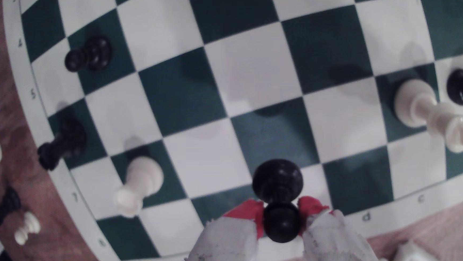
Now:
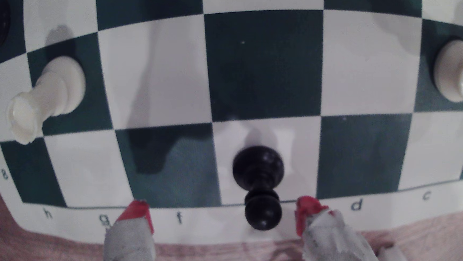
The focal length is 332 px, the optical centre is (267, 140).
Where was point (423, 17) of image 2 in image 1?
[374, 75]
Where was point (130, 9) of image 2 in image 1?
[181, 122]
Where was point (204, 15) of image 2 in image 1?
[231, 119]
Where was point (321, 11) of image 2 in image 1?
[302, 97]
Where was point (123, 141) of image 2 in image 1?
[197, 204]
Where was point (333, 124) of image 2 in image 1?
[331, 167]
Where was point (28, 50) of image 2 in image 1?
[110, 155]
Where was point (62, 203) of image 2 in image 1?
[156, 255]
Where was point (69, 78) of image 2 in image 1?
[151, 171]
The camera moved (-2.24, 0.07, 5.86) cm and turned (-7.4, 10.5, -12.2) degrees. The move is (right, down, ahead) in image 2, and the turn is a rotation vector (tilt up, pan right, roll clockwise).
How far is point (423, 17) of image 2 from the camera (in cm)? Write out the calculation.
Match in image 1: (374, 75)
Lens distortion: too large to triangulate
Depth by eye ≈ 9.6 cm
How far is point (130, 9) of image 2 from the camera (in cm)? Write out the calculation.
Match in image 1: (181, 122)
Lens distortion: too large to triangulate
Depth by eye ≈ 8.8 cm
